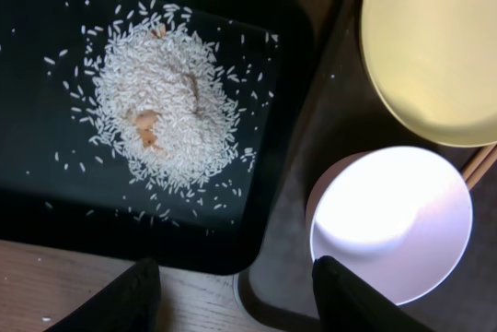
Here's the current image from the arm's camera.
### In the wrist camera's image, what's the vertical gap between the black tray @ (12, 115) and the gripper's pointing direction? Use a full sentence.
In end-effector coordinates, the vertical delta from the gripper's pointing axis to the black tray @ (12, 115) is 1.2 cm up.

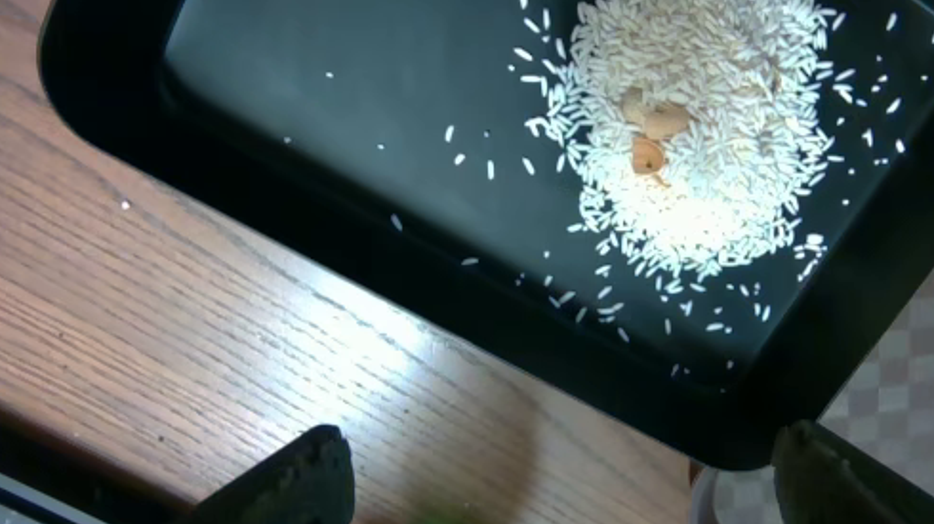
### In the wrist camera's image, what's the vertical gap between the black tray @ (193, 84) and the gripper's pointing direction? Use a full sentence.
In end-effector coordinates, the vertical delta from the gripper's pointing axis to the black tray is 2.5 cm up.

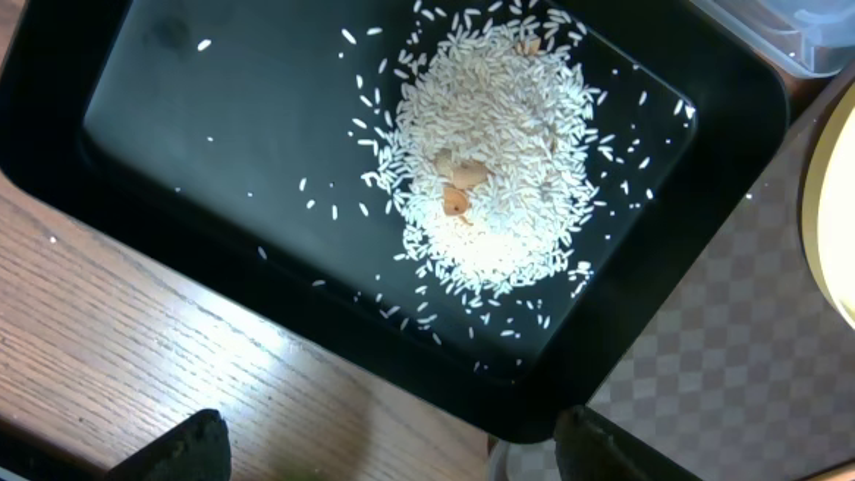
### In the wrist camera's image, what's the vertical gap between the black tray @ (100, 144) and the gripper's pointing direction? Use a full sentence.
In end-effector coordinates, the vertical delta from the gripper's pointing axis to the black tray is 2.7 cm up.

